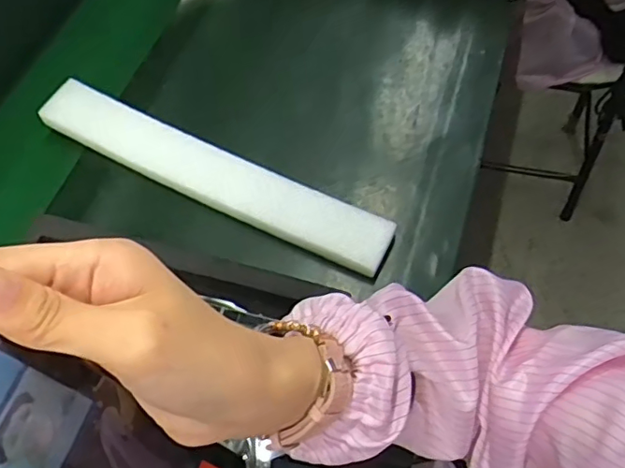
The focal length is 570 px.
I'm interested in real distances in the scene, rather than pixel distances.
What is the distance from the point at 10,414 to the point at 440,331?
20.8cm

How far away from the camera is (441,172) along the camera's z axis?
0.579m

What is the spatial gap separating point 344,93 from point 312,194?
0.152m

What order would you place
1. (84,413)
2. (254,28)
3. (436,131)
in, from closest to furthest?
(84,413) < (436,131) < (254,28)

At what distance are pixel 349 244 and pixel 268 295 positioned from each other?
0.292 ft

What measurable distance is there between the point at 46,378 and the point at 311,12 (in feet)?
2.027

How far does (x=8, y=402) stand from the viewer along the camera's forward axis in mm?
184

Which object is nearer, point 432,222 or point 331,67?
point 432,222

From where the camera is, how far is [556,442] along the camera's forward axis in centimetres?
29.7

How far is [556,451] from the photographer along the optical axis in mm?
298

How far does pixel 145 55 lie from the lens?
0.668 metres

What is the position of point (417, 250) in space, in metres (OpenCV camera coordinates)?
(0.100, 0.016, 0.546)

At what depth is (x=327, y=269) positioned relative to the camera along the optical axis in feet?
1.754

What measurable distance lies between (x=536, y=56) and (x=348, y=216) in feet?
2.082

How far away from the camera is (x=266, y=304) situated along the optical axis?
1.622ft

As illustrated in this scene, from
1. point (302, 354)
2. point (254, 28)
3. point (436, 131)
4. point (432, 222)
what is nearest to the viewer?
point (302, 354)

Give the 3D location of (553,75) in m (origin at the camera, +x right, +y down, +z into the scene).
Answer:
(0.438, -0.288, 1.042)

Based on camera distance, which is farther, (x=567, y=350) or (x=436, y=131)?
(x=436, y=131)

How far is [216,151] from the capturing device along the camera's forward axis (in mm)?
573

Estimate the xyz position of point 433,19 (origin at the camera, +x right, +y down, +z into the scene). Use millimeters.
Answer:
(149, -265, 706)

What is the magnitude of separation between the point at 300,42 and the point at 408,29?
13.4cm

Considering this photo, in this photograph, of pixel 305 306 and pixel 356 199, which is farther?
pixel 356 199

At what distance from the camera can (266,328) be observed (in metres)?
0.276
